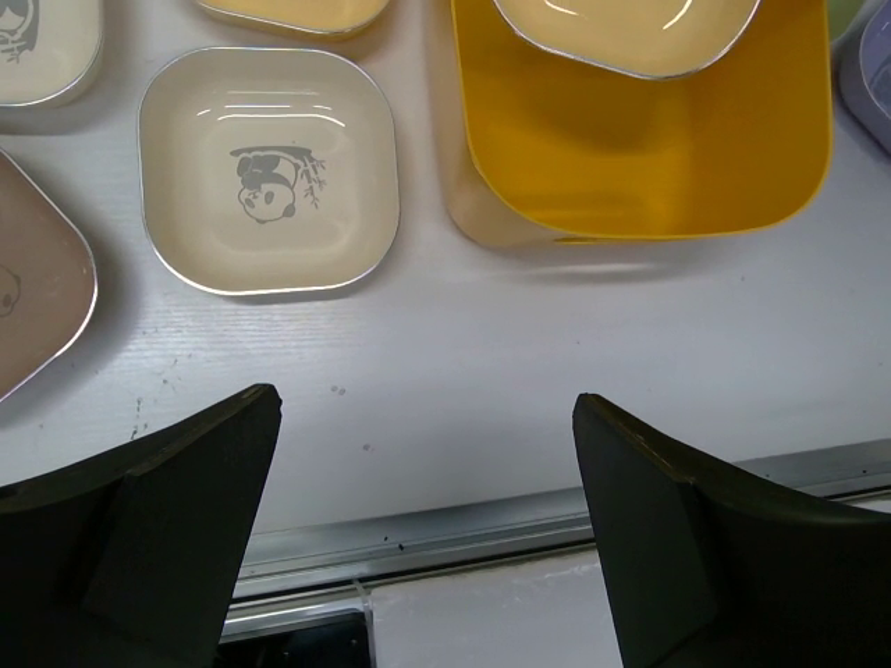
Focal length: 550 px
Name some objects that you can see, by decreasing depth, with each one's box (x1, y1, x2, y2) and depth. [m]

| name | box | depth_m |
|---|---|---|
| yellow plastic container | [444, 0, 831, 246] | 0.384 |
| beige square dish | [139, 47, 400, 295] | 0.345 |
| beige square dish | [0, 0, 103, 107] | 0.322 |
| yellow dish | [496, 0, 760, 78] | 0.322 |
| beige square dish | [0, 152, 97, 401] | 0.316 |

